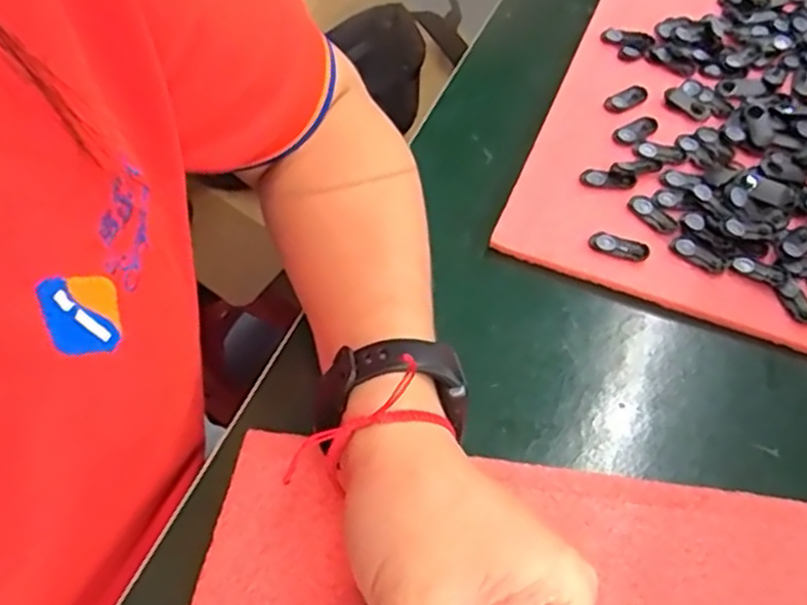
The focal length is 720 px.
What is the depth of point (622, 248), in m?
0.381
